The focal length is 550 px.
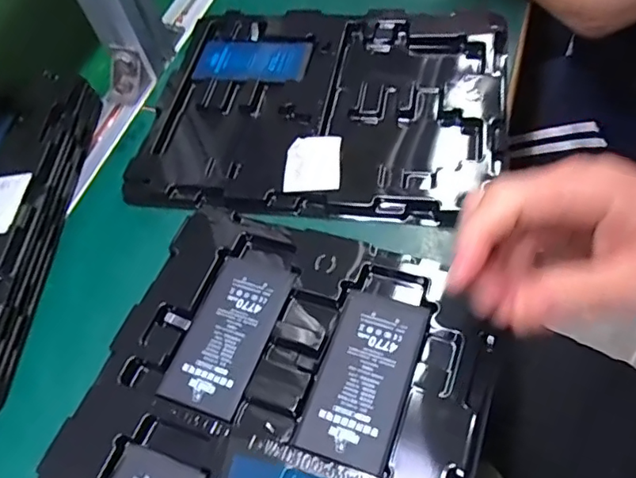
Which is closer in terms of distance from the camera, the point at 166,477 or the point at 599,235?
the point at 599,235

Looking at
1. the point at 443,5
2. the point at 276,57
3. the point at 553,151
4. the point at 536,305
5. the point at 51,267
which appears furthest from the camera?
the point at 553,151

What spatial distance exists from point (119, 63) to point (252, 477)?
1.182 feet

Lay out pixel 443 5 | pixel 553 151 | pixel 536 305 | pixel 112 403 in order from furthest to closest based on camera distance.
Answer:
pixel 553 151 > pixel 443 5 > pixel 112 403 > pixel 536 305

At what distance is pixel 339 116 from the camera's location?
42.8 centimetres

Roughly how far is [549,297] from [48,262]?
0.334 meters

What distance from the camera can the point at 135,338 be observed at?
334 mm

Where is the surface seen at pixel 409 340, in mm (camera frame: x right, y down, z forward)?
(53, 58, 313)

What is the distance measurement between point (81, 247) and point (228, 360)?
0.156m

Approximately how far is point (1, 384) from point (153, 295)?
105mm

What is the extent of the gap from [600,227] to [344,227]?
174 mm

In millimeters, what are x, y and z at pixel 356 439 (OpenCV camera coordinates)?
(20, 106, 288)

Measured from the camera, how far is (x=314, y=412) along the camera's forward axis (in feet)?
0.979

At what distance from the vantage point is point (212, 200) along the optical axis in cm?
39.5

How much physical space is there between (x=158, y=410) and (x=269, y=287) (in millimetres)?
97

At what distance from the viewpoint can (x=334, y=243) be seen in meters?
0.357

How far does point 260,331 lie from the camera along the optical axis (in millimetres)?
331

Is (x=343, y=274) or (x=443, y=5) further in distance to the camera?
(x=443, y=5)

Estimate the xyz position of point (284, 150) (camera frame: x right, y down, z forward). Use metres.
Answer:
(-0.025, -0.066, 0.407)

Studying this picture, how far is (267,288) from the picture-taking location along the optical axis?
1.136 ft

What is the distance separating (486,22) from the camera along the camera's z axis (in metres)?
0.454

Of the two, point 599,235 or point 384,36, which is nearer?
point 599,235

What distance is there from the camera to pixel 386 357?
0.311 m
